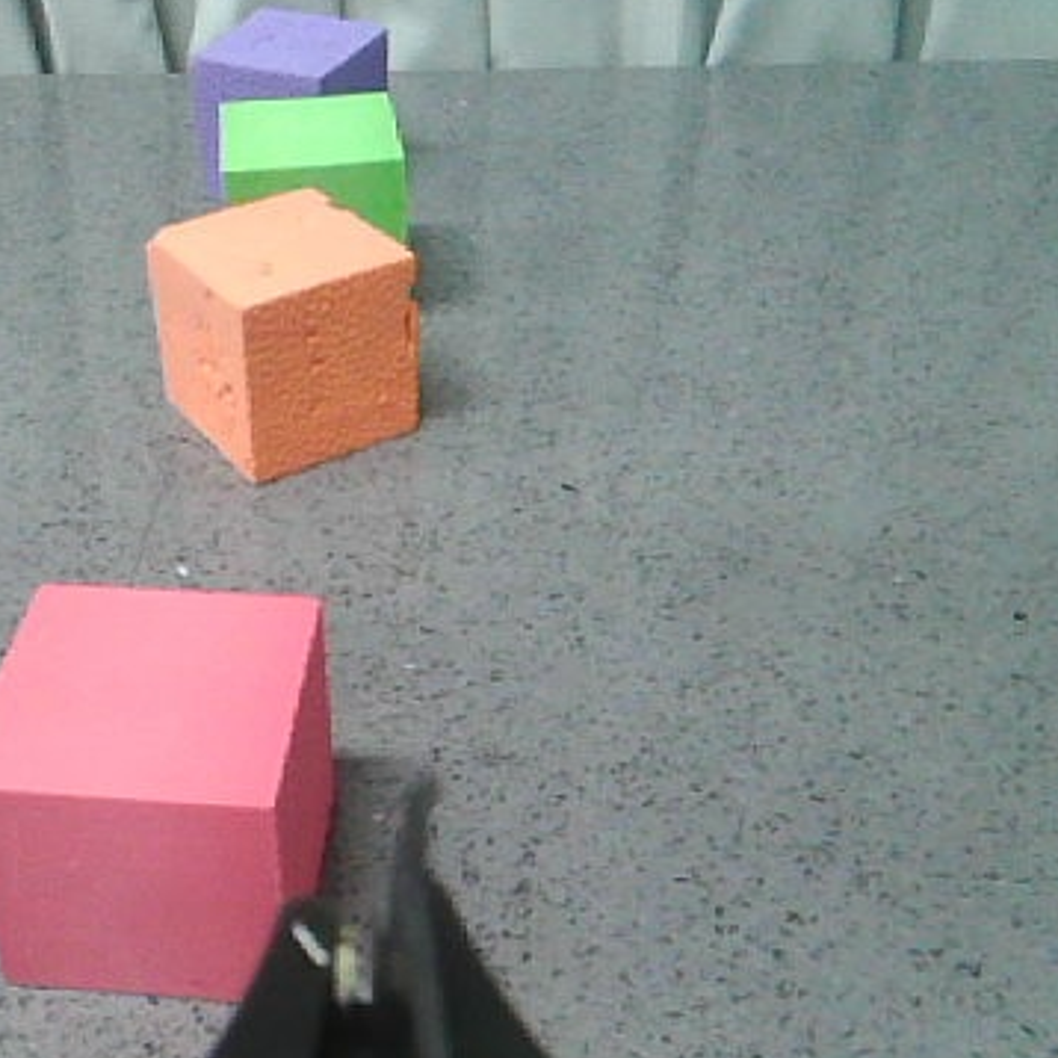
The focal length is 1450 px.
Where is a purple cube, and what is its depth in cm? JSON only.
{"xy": [285, 51], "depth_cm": 57.2}
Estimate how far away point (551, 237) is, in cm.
57.1
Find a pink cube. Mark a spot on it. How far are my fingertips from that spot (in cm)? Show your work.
Where the fingertips would meet: at (376, 1006), depth ≈ 11.7 cm
Pink cube: at (143, 787), depth ≈ 26.5 cm
Ahead = object depth - fingertip depth = 26.5 - 11.7 = 14.8 cm
Right of the fingertips ≈ -3.9 cm
Down from the fingertips ≈ 0.1 cm
Total distance = √(ahead² + right² + down²) = √(14.8² + (-3.9)² + 0.1²) = 15.3 cm
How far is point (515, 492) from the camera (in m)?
0.437
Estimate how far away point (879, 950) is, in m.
0.303
